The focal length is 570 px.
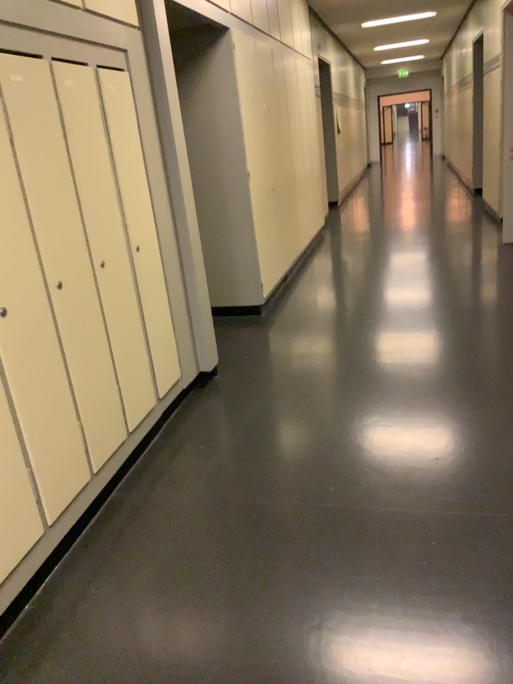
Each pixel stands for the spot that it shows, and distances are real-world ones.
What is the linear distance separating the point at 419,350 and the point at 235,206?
184cm

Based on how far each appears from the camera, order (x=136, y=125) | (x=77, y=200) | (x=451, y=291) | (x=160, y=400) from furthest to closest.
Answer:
(x=451, y=291) → (x=160, y=400) → (x=136, y=125) → (x=77, y=200)

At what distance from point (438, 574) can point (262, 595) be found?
571mm

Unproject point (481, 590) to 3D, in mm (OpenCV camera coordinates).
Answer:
(695, 788, 1760)

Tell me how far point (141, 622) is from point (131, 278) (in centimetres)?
146

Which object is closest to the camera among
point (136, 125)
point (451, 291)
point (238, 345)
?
point (136, 125)

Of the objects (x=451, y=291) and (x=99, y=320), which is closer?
(x=99, y=320)

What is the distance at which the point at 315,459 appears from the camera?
257cm

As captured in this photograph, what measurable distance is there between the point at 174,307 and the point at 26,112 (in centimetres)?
136

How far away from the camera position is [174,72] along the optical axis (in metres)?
4.25

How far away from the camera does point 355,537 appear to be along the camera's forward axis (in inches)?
80.7

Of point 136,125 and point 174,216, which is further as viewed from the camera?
point 174,216

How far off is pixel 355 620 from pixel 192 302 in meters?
2.06

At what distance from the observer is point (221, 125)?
428 centimetres

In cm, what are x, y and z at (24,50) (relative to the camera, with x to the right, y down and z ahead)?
(-80, -98, 198)

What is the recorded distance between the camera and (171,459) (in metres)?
2.71

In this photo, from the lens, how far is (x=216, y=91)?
4227 millimetres

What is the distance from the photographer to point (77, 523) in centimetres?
229

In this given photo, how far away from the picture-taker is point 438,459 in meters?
2.44

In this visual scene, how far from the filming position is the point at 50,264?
2.06 meters

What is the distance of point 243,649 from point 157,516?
752 mm

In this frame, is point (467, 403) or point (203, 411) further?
point (203, 411)

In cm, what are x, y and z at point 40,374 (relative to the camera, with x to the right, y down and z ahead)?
(-75, 14, 198)
